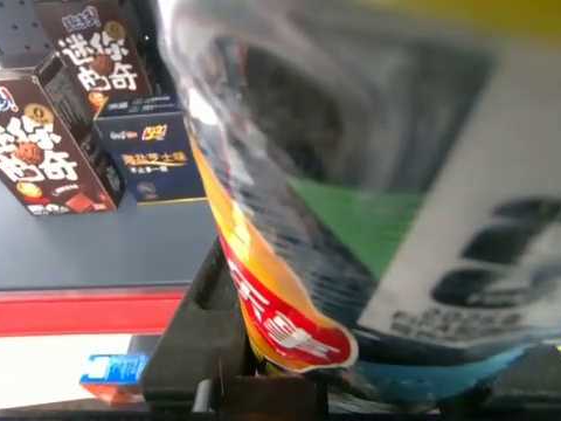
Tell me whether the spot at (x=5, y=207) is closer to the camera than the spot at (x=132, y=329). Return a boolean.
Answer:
False
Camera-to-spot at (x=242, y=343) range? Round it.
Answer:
The distance between the camera and the spot at (x=242, y=343) comes out to 3 inches.
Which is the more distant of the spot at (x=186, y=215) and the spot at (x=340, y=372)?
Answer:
Of the spot at (x=186, y=215) and the spot at (x=340, y=372), the more remote from the camera is the spot at (x=186, y=215).
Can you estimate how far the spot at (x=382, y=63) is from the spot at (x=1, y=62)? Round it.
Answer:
The segment joining the spot at (x=1, y=62) and the spot at (x=382, y=63) has a length of 15 inches.
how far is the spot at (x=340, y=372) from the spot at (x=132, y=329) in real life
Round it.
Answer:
The distance separating the spot at (x=132, y=329) and the spot at (x=340, y=372) is roughly 13 inches.
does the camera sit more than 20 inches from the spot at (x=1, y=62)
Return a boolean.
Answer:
False
